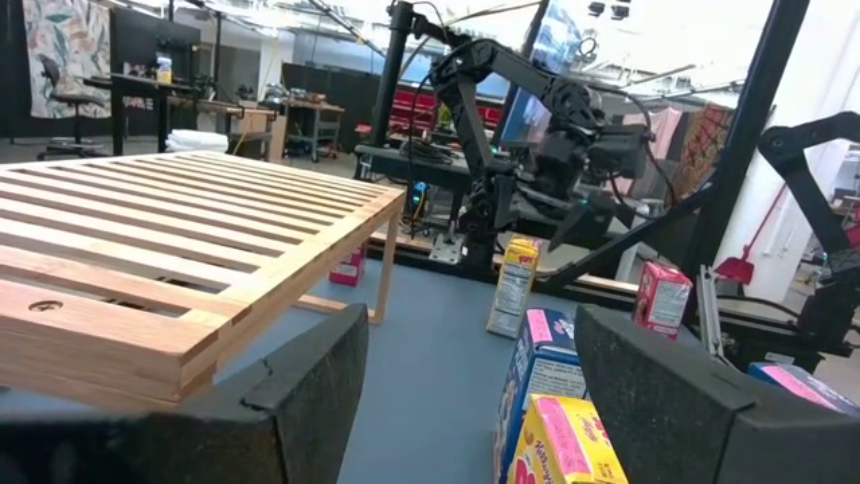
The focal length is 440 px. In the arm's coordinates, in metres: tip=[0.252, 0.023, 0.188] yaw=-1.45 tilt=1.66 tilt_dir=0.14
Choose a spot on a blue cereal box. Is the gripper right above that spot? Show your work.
Blue cereal box: pixel (789, 377)
Spot straight below the gripper: (447, 438)
Error right in the picture ≈ 0.260 m
Error up in the picture ≈ 0.175 m
Picture right, in the arm's axes = (cos(yaw), sin(yaw)) = (cos(-1.45), sin(-1.45)) = (0.121, -0.993)
Picture up, in the arm's axes = (-sin(yaw), cos(yaw)) = (0.993, 0.121)
Move = error right × picture right + error up × picture up = 0.260 × (0.121, -0.993) + 0.175 × (0.993, 0.121) = (0.205, -0.237) m
Target = tip + move = (0.252, 0.023) + (0.205, -0.237) = (0.457, -0.214) m
Distance to move = √(0.205² + (-0.237)²) = 0.313 m
Lined up (within 0.02 m)? 0.313 ≥ 0.02, so no
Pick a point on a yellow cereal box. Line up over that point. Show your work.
Yellow cereal box: pixel (566, 455)
Spot straight below the gripper: (447, 438)
Error right in the picture ≈ 0.064 m
Error up in the picture ≈ 0.061 m (measured parallel to the ground, though from here the point appears below the landing spot)
Picture right, in the arm's axes = (cos(yaw), sin(yaw)) = (cos(-1.45), sin(-1.45)) = (0.121, -0.993)
Picture up, in the arm's axes = (-sin(yaw), cos(yaw)) = (0.993, 0.121)
Move = error right × picture right + error up × picture up = 0.064 × (0.121, -0.993) + 0.061 × (0.993, 0.121) = (0.068, -0.056) m
Target = tip + move = (0.252, 0.023) + (0.068, -0.056) = (0.320, -0.033) m
Distance to move = √(0.068² + (-0.056)²) = 0.088 m
Lined up before the move (within 0.02 m)? 0.088 ≥ 0.02, so no
